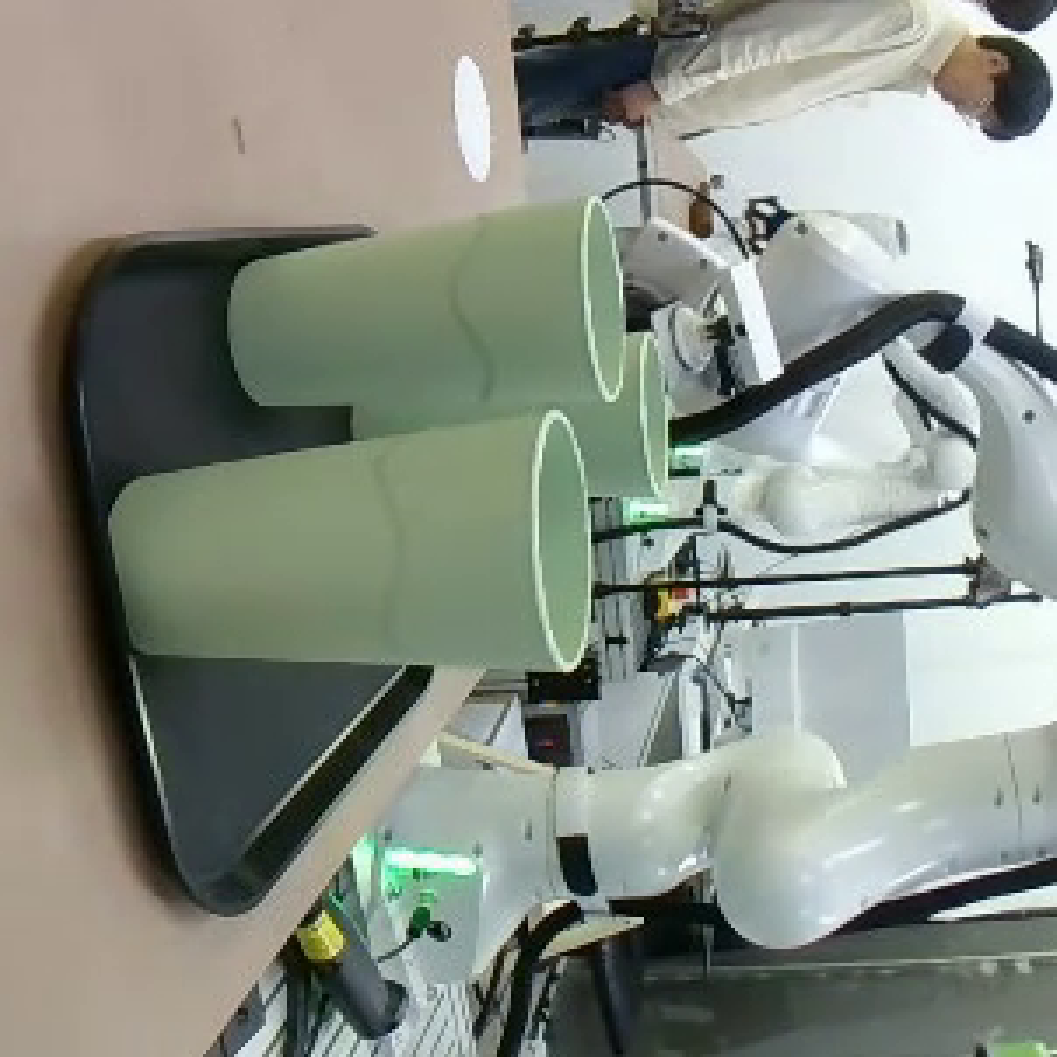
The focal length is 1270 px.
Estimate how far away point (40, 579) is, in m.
0.38
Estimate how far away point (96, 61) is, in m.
0.39
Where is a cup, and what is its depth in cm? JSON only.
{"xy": [428, 544], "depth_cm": 37.8}
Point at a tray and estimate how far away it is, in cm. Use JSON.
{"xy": [250, 750], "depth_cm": 51.5}
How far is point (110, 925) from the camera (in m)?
0.40
